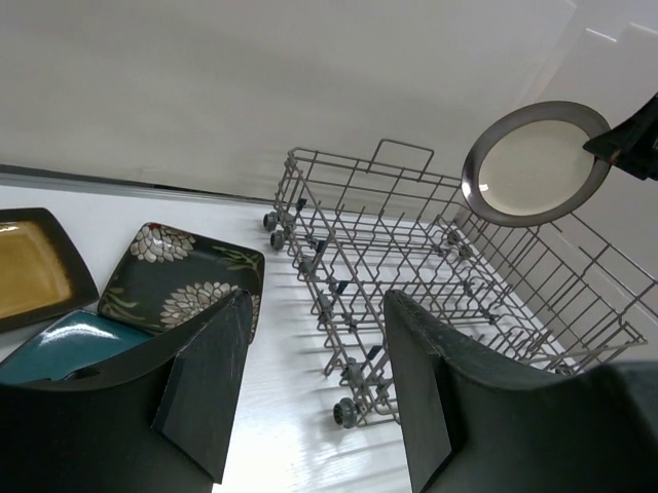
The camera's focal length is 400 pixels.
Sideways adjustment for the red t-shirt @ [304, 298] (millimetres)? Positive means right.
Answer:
Not found.
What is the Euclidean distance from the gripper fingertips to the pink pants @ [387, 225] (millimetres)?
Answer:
Not in view.
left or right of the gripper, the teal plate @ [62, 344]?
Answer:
left
